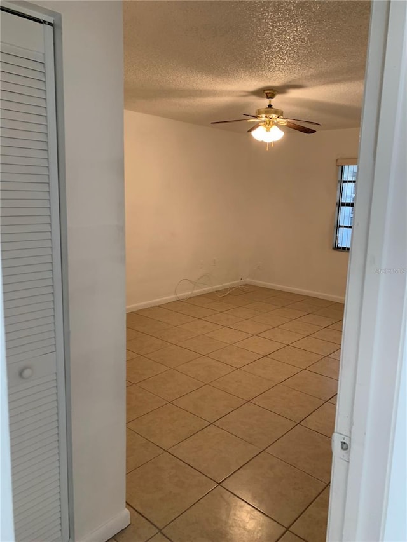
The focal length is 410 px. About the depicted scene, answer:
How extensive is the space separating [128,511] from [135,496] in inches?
7.4

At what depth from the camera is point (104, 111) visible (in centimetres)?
147

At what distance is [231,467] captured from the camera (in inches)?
88.6

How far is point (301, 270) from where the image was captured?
241 inches

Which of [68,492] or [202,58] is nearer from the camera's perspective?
[68,492]

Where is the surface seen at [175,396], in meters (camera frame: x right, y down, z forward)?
(-0.20, 0.92, 3.01)

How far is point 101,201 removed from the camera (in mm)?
1516

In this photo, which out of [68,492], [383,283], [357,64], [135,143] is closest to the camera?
[383,283]

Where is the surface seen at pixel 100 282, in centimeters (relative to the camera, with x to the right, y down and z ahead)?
(-39, 4, 157)

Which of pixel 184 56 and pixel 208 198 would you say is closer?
pixel 184 56

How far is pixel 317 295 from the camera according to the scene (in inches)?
236

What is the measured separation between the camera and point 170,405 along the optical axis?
2.87 metres

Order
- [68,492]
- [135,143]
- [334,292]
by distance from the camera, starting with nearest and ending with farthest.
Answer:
[68,492], [135,143], [334,292]

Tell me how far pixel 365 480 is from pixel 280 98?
3.77 metres

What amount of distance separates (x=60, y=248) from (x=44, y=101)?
483 millimetres

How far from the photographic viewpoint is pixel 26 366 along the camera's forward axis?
1399mm

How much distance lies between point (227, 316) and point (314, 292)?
1.73m

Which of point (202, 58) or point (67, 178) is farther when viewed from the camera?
point (202, 58)

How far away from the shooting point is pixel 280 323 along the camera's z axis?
4.76 m

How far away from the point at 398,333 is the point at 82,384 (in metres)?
1.25

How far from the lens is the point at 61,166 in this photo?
54.6 inches

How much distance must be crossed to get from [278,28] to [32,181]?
5.64 ft

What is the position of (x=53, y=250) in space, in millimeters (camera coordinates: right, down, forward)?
(-519, -72, 1415)
